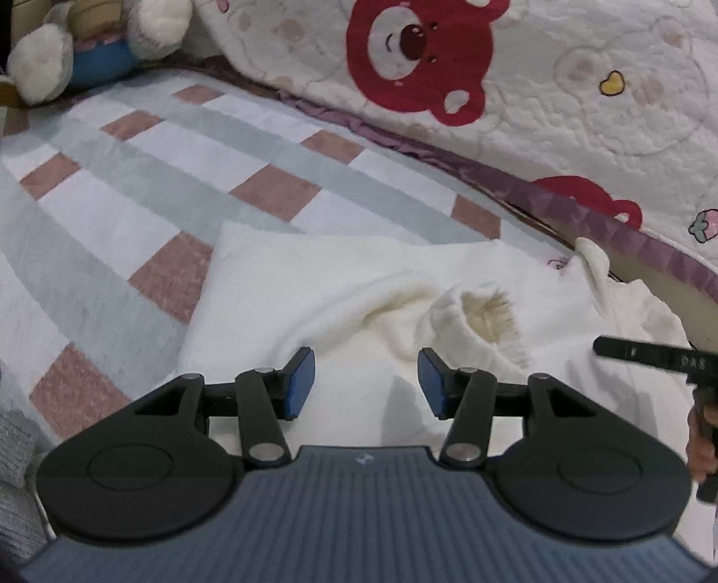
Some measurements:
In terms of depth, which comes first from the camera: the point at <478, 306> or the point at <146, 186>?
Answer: The point at <478, 306>.
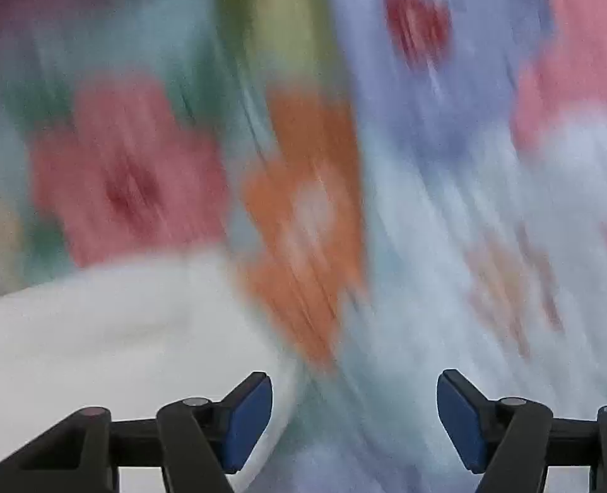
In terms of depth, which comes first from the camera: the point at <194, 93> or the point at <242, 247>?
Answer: The point at <194, 93>.
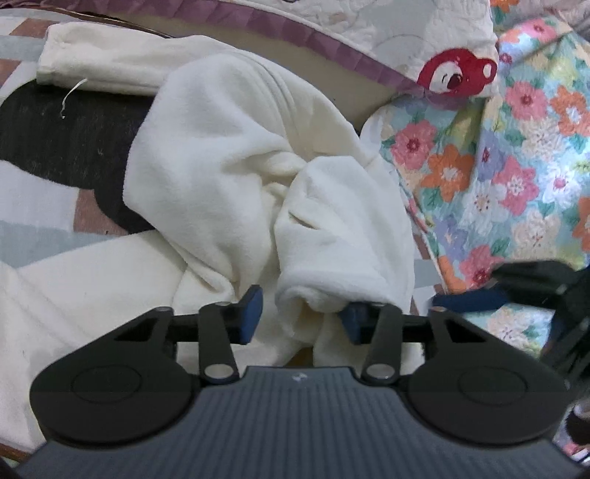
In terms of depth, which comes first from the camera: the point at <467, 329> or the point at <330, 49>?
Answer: The point at <467, 329>.
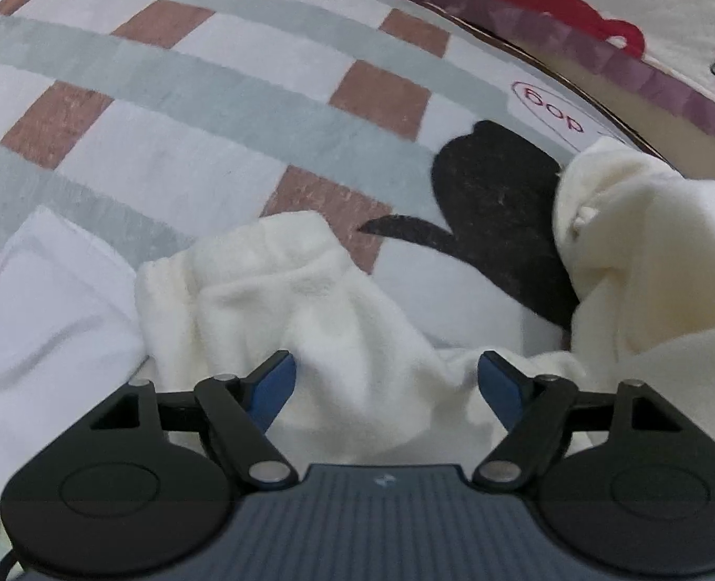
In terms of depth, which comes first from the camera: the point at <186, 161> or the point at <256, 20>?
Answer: The point at <186, 161>.
